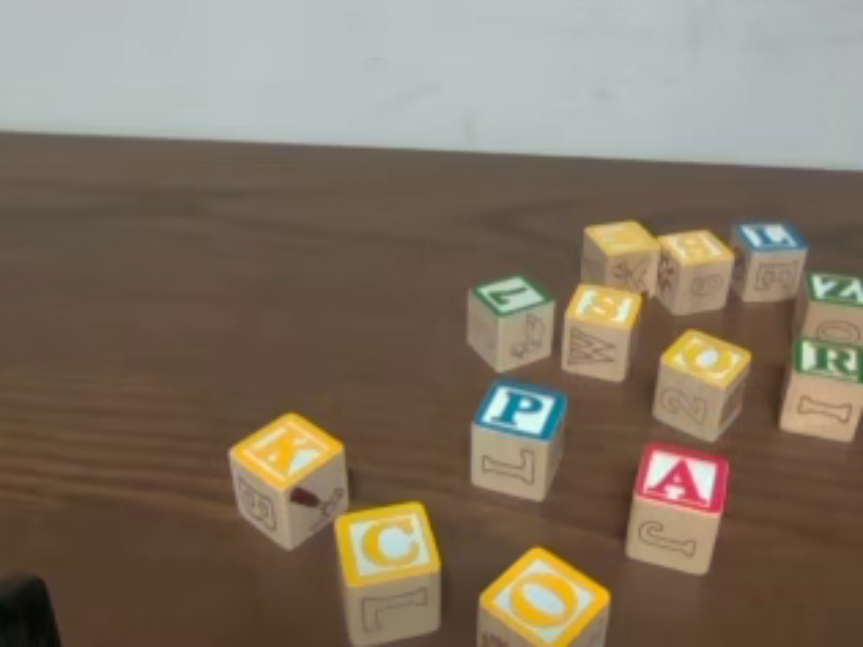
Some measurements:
Turn the image a quarter turn anticlockwise: which of the yellow block at [289, 448] or the pale block at [393, 563] is then nearer the right-hand edge?
the pale block

Is a leftward sweep from the image centre the one that risks meeting the yellow block at [289, 448]?
yes

